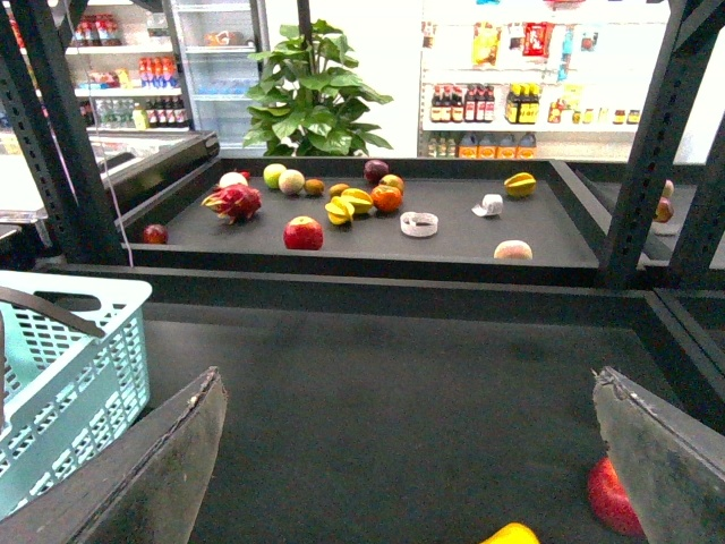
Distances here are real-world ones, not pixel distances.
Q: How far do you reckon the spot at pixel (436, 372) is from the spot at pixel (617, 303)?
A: 35.2 cm
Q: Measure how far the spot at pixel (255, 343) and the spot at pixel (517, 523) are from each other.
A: 49.5 cm
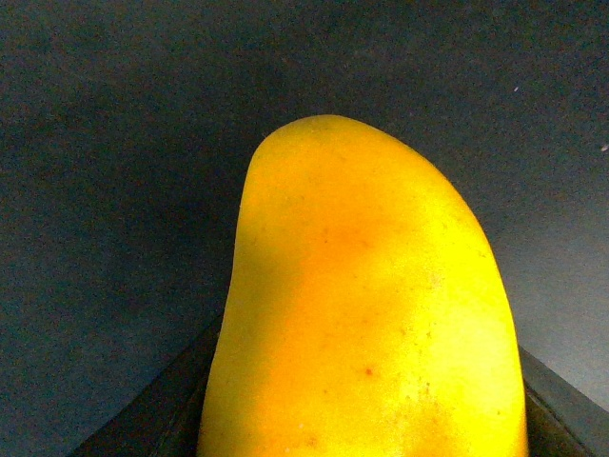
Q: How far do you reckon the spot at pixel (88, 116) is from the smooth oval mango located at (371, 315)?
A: 14.8 cm
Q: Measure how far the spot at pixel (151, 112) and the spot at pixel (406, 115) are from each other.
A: 9.9 cm
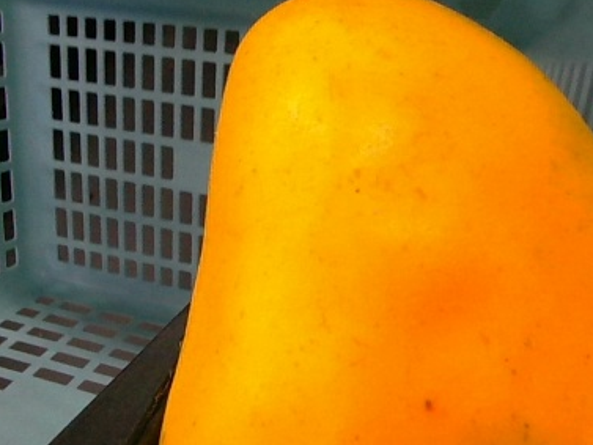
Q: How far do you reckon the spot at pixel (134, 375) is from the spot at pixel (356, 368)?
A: 2.8 cm
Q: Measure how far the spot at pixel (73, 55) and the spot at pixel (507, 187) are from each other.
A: 38.1 cm
